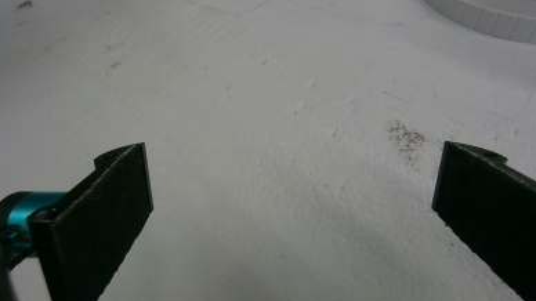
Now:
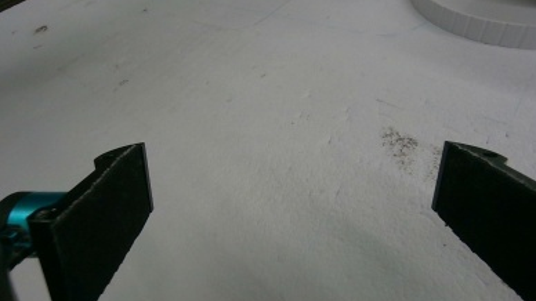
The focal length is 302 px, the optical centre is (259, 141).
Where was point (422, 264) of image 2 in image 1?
[429, 263]
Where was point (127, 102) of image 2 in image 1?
[120, 87]
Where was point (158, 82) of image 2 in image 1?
[152, 66]
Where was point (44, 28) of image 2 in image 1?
[29, 3]
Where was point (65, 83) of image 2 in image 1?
[53, 64]
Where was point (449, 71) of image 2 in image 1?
[457, 64]
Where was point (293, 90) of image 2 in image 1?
[296, 79]
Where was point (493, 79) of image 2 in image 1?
[502, 74]
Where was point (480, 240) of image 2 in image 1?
on the gripper
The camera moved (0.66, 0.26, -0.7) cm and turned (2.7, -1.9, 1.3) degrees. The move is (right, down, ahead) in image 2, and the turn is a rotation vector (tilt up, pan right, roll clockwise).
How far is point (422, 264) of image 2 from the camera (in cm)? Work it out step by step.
In image 1: (429, 263)
Lens distortion: small
Without the rotation = (429, 263) rotated by (-2.7, 1.9, -1.3) degrees = (449, 278)
Shift in x = 449 − 422 = 27 px
Pixels from centre = 449 − 259 = 190 px
Depth = (focal length × move right − pixels from centre × move ahead) ÷ shift = (302 × 0.66 − 190 × (-0.7)) ÷ 27 = (199.32 − (-133)) ÷ 27 = 332.32 ÷ 27 = 12.3 cm
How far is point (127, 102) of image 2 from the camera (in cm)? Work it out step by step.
In image 1: (120, 87)
Lens distortion: small
Without the rotation = (120, 87) rotated by (-2.7, 1.9, -1.3) degrees = (132, 105)
Shift in x = 132 − 127 = 5 px, too small to triangulate
Depth ≈ 23.9 cm
